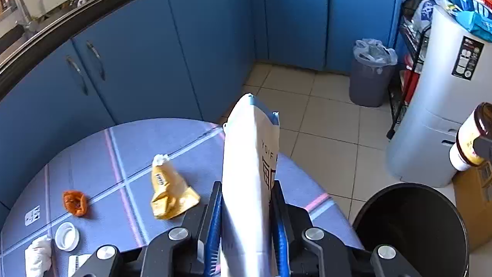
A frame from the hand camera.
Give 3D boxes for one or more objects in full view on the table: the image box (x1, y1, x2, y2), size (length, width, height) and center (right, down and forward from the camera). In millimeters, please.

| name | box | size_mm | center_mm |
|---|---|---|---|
| yellow crumpled wrapper | [151, 154, 200, 220] | [58, 53, 36] | [-91, 58, 261] |

